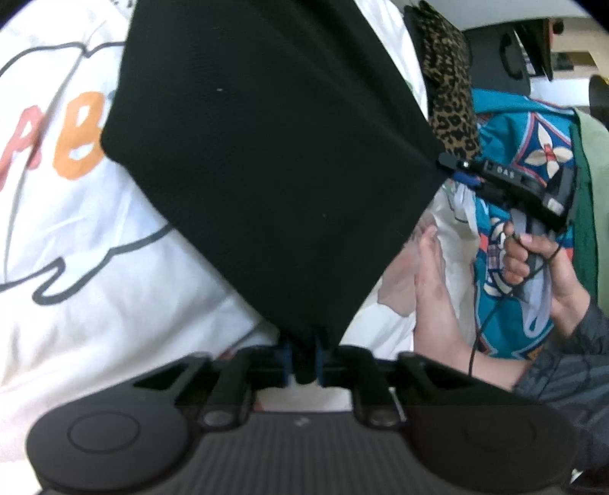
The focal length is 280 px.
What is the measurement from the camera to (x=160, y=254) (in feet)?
0.39

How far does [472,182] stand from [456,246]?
4.55 inches

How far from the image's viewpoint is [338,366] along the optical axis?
9.5 centimetres

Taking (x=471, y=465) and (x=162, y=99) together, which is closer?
(x=471, y=465)

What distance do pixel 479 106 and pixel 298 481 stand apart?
2.219 feet

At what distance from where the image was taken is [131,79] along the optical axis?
9.1 centimetres

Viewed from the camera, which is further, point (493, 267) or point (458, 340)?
point (493, 267)

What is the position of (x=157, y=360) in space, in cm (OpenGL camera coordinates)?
(-7.2, -4.7, -11.7)

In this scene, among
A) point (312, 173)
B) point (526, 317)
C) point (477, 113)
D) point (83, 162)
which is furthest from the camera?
point (477, 113)

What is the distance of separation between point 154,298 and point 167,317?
1.1 centimetres

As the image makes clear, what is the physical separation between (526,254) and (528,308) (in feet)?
0.23

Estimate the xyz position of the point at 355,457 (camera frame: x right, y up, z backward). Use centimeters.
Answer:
(1.0, -3.9, -4.6)

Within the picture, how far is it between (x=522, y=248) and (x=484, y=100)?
0.39m

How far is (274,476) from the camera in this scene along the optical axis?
4.1cm

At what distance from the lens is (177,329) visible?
0.12m

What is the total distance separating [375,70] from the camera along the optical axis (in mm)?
213

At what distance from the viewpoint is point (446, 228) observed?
14.15 inches

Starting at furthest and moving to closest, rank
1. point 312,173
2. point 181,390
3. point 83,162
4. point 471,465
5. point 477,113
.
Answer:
point 477,113
point 312,173
point 83,162
point 181,390
point 471,465

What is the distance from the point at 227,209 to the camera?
0.14 metres

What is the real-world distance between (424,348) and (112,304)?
0.31 m

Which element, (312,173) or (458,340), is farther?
(458,340)

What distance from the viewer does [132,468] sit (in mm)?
36

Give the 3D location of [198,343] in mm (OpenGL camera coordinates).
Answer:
(-55, -41, -134)
